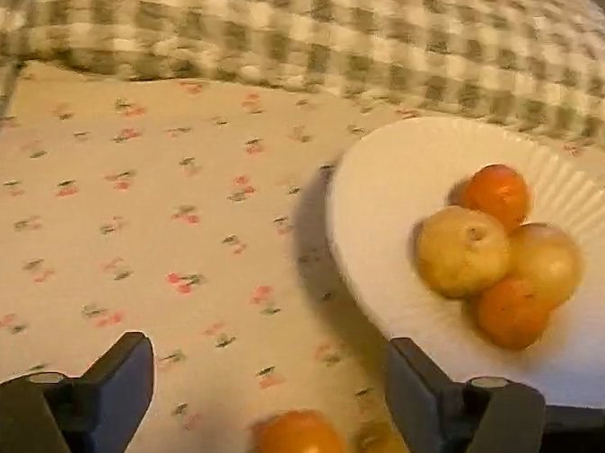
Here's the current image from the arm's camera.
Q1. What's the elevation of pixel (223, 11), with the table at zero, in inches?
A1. 1.9

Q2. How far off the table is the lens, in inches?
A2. 10.6

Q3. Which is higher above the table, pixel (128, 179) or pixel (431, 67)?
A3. pixel (431, 67)

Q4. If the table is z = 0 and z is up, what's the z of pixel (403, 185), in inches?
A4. 1.1

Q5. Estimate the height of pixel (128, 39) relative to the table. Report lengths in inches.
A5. 1.1

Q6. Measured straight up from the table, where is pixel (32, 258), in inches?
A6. 0.0

